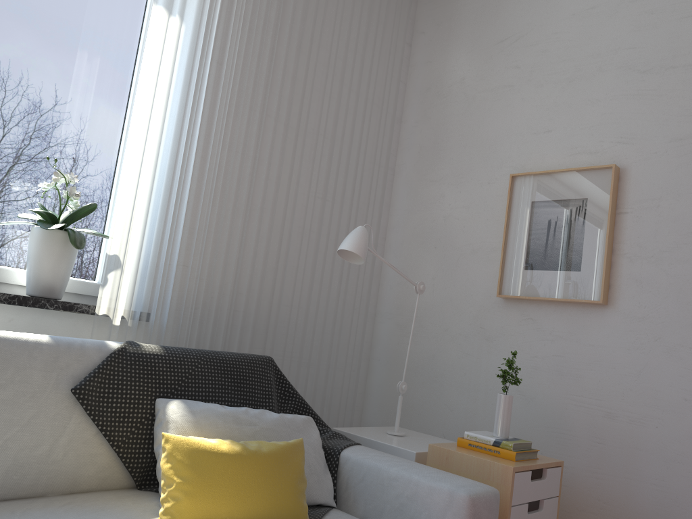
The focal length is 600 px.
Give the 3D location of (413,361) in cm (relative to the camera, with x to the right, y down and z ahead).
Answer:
(31, 42, 276)

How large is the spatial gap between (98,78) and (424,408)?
6.19 ft

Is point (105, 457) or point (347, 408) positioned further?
point (347, 408)

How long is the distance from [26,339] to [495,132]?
6.68 ft

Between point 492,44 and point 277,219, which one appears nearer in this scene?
point 277,219

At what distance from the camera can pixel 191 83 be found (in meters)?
2.10

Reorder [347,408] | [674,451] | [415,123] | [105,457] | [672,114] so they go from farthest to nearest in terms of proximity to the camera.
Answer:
[415,123], [347,408], [672,114], [674,451], [105,457]

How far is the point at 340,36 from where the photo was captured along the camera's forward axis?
2658 mm

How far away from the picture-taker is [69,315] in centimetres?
190

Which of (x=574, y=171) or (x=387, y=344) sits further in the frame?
(x=387, y=344)

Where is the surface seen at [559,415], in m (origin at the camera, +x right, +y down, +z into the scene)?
(0.81, 0.55, 2.26)

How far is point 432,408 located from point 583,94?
146cm

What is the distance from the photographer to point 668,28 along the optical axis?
2.23 meters

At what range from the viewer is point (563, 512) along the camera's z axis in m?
2.18

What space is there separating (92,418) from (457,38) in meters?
2.37

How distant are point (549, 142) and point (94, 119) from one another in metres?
1.79

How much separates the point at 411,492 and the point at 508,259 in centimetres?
116

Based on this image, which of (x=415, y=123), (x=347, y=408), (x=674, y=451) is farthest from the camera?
(x=415, y=123)

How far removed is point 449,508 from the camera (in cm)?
156

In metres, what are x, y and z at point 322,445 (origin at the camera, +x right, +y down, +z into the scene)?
(-0.07, 0.56, 1.92)

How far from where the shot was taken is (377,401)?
286 centimetres

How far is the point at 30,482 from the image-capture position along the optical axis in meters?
1.44

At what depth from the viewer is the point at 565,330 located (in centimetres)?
230
